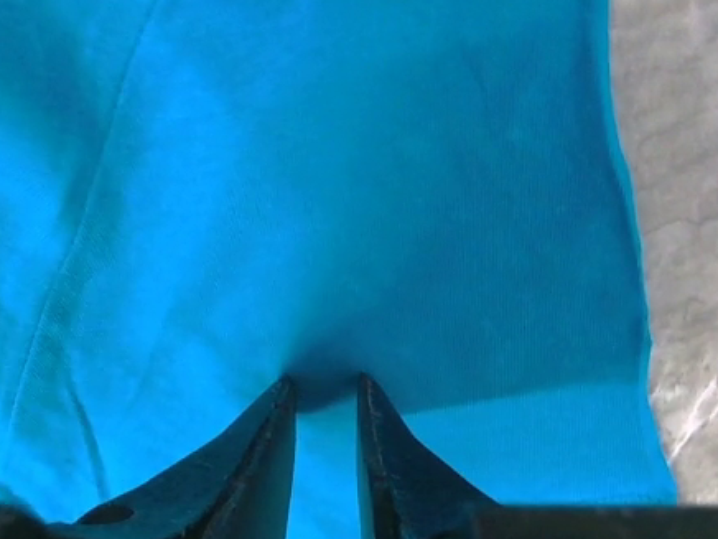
- Of the surface at (213, 533) and the surface at (165, 366), which sits deeper in the scene?
- The surface at (165, 366)
- Between the surface at (577, 244) and the surface at (188, 424), which is at greater depth?
- The surface at (188, 424)
- Which of the surface at (372, 142) and the surface at (529, 365) is the camera farther from?
- The surface at (529, 365)
- Say the depth of the surface at (279, 208).
- Approximately 12.3 cm
